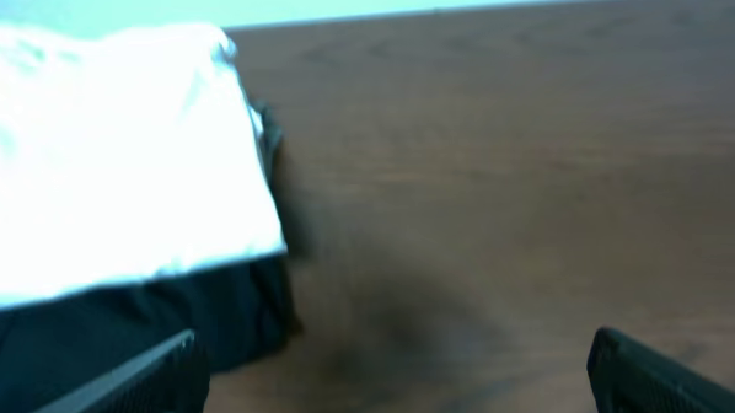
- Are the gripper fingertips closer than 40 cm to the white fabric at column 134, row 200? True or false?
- True
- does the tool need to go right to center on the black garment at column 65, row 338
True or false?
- False
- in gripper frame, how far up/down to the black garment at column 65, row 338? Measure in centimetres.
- Down: 8.3 cm
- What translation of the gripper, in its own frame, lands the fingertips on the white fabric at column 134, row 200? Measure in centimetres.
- Left: 14.8 cm, down: 2.4 cm and forward: 13.7 cm
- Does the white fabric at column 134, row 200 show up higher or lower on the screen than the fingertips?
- Higher
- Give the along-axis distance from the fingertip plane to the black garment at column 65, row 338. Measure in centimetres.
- 8.8 cm
